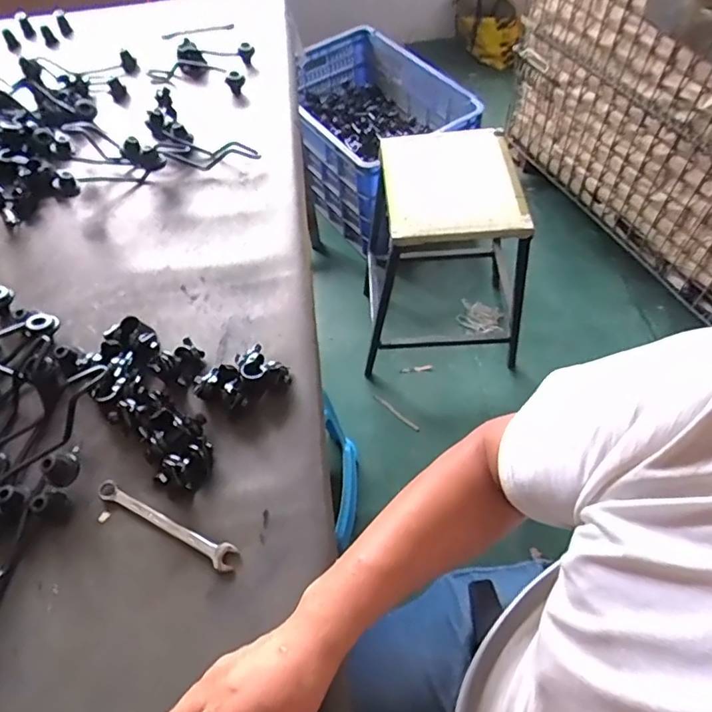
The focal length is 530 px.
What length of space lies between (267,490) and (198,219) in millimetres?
433

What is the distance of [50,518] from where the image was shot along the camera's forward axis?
53.9 centimetres

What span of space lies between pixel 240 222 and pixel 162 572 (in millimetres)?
461

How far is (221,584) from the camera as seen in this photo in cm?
50.2

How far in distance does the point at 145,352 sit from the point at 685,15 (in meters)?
1.223

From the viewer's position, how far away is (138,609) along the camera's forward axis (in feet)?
1.625

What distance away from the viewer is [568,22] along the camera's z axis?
1.264m

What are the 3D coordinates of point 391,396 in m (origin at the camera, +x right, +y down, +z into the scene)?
(0.094, 0.108, 1.401)

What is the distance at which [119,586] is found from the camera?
50.6 cm

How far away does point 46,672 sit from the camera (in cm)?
47.1

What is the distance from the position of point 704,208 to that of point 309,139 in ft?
3.299

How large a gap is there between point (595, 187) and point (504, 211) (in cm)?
40.7

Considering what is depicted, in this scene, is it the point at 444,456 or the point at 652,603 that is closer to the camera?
the point at 652,603

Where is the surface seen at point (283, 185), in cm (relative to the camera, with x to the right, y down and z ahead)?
(-10.4, -24.6, 76.5)

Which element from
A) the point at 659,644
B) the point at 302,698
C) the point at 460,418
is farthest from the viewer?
the point at 460,418

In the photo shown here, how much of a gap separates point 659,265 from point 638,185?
0.711 feet

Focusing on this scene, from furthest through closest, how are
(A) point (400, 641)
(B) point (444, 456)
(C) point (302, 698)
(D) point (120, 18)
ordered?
(D) point (120, 18)
(A) point (400, 641)
(B) point (444, 456)
(C) point (302, 698)

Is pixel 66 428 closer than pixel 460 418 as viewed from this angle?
Yes

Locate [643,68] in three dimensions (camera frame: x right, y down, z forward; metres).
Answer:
(0.643, -0.643, 1.187)

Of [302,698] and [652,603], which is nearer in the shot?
[652,603]

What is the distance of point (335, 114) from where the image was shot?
167.3 centimetres

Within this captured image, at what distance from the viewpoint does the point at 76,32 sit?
3.428 feet

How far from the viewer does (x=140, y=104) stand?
3.068 ft
